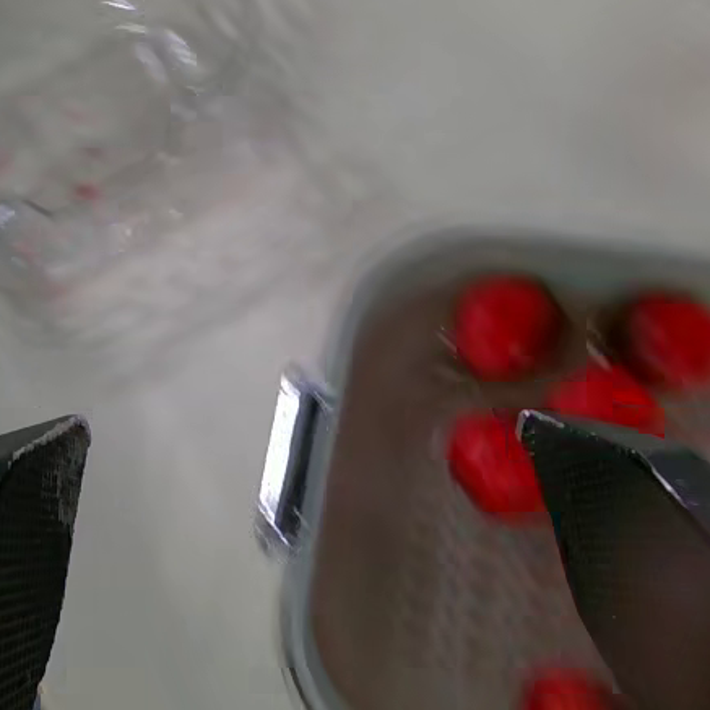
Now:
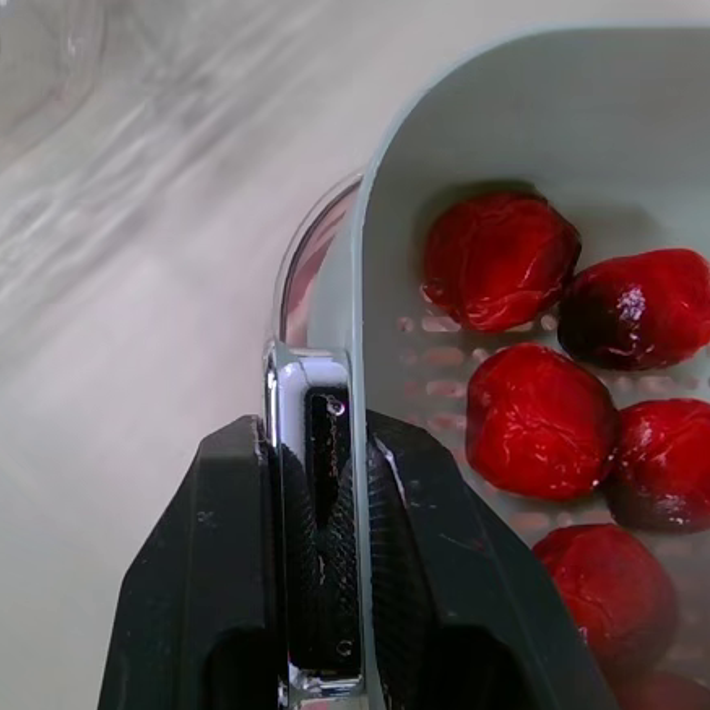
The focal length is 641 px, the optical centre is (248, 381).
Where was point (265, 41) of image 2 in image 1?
[386, 156]
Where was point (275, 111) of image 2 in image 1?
[385, 209]
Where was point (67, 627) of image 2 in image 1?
[142, 591]
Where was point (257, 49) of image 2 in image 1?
[378, 161]
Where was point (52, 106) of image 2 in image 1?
[213, 194]
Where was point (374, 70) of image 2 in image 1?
[475, 182]
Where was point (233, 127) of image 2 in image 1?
[348, 219]
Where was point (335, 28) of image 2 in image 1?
[446, 148]
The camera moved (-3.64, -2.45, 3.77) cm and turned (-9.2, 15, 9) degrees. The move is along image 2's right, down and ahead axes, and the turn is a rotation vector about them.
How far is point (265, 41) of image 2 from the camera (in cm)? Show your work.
Same point in image 1: (386, 156)
Lens distortion: small
Corrected for the turn = (386, 156) rotated by (9.2, -15, -9) degrees = (173, 30)
Shift in x = 173 - 265 = -92 px
Pixels from centre = 173 - 248 = -75 px
Depth = (focal length * move right - pixels from centre * move ahead) / shift = (641 * (-3.64) - (-75) * 3.77) / (-92) = (-2333.24 - (-282.75)) / (-92) = -2050.49 / (-92) = 22.3 cm
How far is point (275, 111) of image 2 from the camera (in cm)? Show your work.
Same point in image 1: (385, 209)
Lens distortion: small
Corrected for the turn = (385, 209) rotated by (9.2, -15, -9) degrees = (180, 89)
Shift in x = 180 - 275 = -95 px
Pixels from centre = 180 - 248 = -68 px
Depth = (focal length * move right - pixels from centre * move ahead) / shift = (641 * (-3.64) - (-68) * 3.77) / (-95) = (-2333.24 - (-256.36)) / (-95) = -2076.88 / (-95) = 21.9 cm
